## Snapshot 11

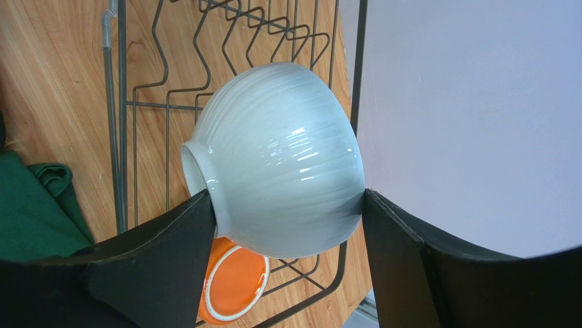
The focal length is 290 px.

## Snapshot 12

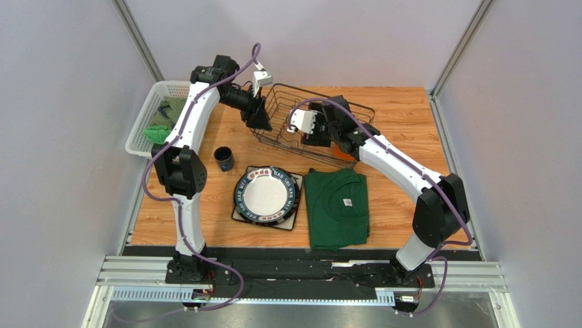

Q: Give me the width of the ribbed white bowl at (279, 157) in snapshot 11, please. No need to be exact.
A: 7 cm
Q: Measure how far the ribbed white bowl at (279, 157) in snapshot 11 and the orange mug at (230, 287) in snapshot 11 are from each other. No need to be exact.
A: 17 cm
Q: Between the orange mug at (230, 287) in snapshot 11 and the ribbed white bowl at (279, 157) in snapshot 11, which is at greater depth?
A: the orange mug
